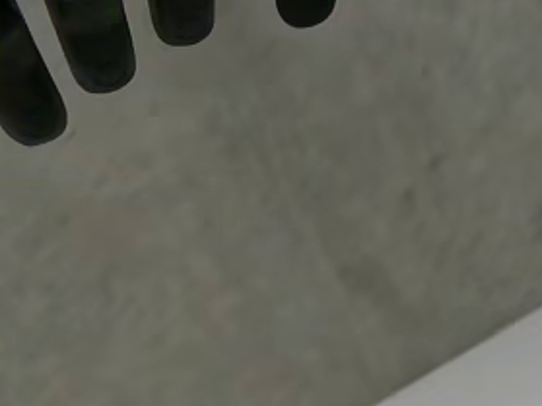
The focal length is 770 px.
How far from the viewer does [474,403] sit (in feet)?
1.856

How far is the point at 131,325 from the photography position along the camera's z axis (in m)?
0.623

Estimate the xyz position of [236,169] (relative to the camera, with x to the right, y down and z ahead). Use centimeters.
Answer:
(-2.8, -2.6, 65.1)

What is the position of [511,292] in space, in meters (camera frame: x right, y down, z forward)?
(0.225, 0.083, 0.694)

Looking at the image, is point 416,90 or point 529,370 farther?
point 416,90

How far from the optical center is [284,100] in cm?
66.5

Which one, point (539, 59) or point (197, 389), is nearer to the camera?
point (197, 389)

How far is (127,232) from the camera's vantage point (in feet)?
2.062

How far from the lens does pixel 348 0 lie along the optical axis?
684mm

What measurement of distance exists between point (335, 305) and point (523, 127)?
0.246 metres

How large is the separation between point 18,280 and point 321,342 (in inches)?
9.91

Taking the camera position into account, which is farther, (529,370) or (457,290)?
(457,290)

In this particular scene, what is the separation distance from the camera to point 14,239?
2.002 feet

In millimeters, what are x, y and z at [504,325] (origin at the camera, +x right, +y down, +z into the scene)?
(217, 113, 687)

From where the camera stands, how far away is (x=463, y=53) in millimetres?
703

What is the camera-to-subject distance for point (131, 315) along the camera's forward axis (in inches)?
24.53

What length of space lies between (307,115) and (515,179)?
205 millimetres

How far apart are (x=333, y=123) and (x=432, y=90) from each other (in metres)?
0.098

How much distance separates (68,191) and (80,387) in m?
0.156

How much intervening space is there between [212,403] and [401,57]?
1.126 feet

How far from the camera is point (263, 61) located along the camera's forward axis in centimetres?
66.4
